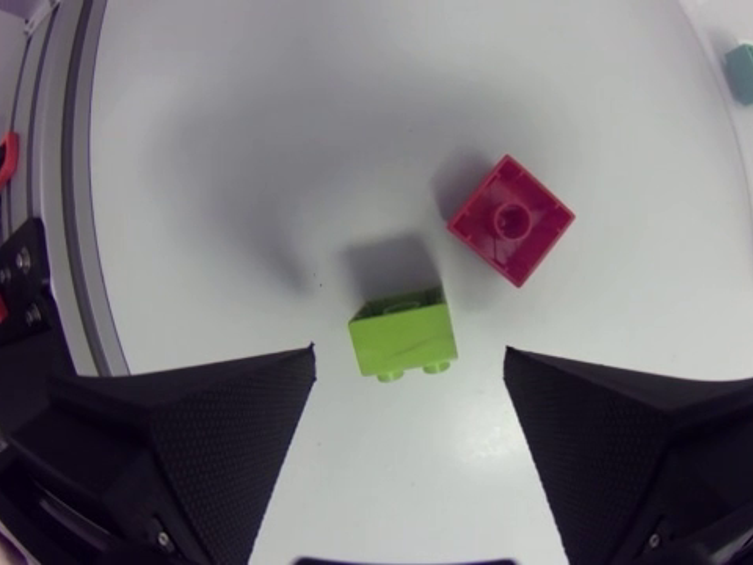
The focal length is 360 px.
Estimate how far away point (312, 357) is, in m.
0.109
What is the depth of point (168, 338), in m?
0.145
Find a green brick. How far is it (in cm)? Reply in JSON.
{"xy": [402, 324], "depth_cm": 10.8}
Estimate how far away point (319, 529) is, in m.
0.155
